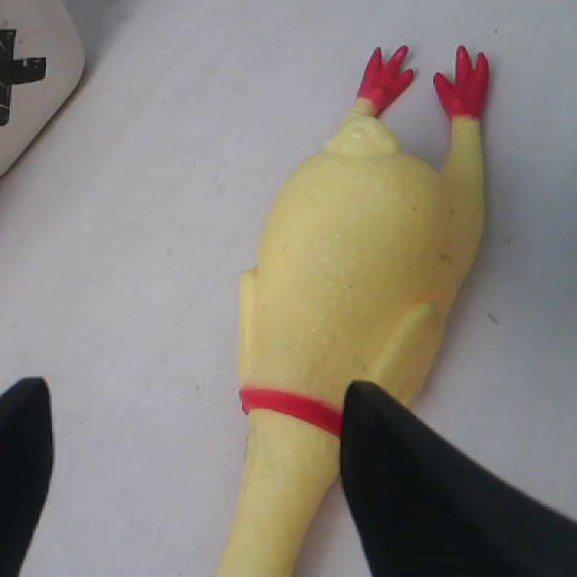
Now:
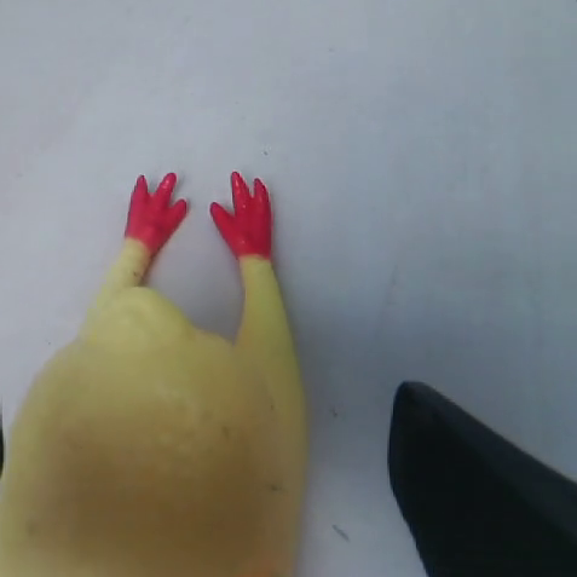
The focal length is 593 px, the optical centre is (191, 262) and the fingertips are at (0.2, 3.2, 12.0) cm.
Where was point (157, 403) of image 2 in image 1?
[370, 185]
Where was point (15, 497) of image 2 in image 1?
[274, 232]
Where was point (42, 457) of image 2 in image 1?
[293, 210]
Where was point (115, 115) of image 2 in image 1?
out of view
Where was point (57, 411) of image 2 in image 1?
[303, 185]
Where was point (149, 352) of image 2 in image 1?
[368, 156]
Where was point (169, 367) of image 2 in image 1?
[381, 166]
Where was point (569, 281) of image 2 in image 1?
out of view
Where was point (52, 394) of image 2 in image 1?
[302, 177]
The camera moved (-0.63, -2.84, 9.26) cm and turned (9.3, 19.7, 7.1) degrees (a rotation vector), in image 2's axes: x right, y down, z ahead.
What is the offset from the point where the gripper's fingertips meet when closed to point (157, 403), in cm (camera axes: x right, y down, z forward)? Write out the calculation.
Match in image 1: (370, 185)
Lens distortion: small
Without the rotation = (370, 185) rotated by (-9.3, -19.7, -7.1) degrees = (156, 275)
Disparity in y = 275 - 403 = -128 px
Pixels from centre = 275 - 262 = 13 px
Depth = (focal length * move down - pixels from centre * move ahead) / disparity = (593 * (-2.84) - 13 * 9.26) / (-128) = (-1684.12 - 120.38) / (-128) = -1804.5 / (-128) = 14.1 cm
Right of the camera = (x - centre x) * depth / focal length = (157 - 191) * 14.1 / 593 = -0.8 cm
Down from the camera = (y - centre y) * depth / focal length = (403 - 262) * 14.1 / 593 = 3.4 cm
From the fingertips = (right, down, depth) - fingertips = (-0.8, 3.4, 14.1) - (0.2, 3.2, 12.0) = (-1.0, 0.2, 2.1) cm
Between the fingers? no
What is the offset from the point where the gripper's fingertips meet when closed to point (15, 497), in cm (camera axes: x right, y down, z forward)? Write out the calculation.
Match in image 1: (274, 232)
Lens distortion: small
Without the rotation = (274, 232) rotated by (-9.3, -19.7, -7.1) degrees = (70, 332)
Disparity in y = 332 - 497 = -165 px
Pixels from centre = 332 - 262 = 70 px
Depth = (focal length * move down - pixels from centre * move ahead) / disparity = (593 * (-2.84) - 70 * 9.26) / (-165) = (-1684.12 - 648.2) / (-165) = -2332.32 / (-165) = 14.1 cm
Right of the camera = (x - centre x) * depth / focal length = (15 - 191) * 14.1 / 593 = -4.2 cm
Down from the camera = (y - centre y) * depth / focal length = (497 - 262) * 14.1 / 593 = 5.6 cm
From the fingertips = (right, down, depth) - fingertips = (-4.2, 5.6, 14.1) - (0.2, 3.2, 12.0) = (-4.4, 2.4, 2.1) cm
Between the fingers? no
